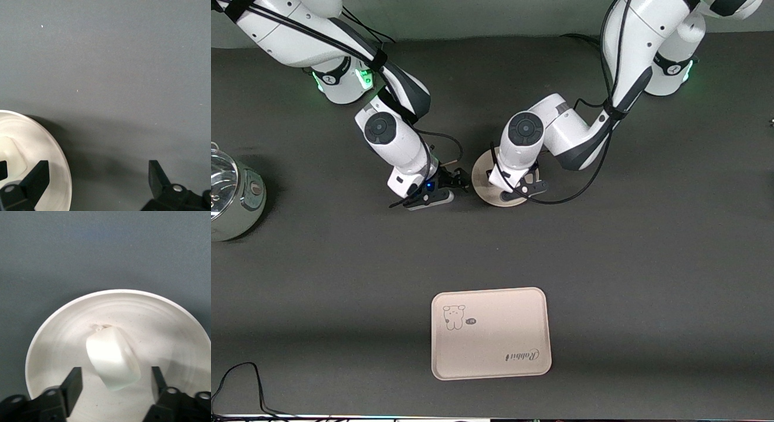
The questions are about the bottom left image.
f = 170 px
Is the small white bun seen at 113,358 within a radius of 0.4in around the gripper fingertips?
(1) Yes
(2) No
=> (2)
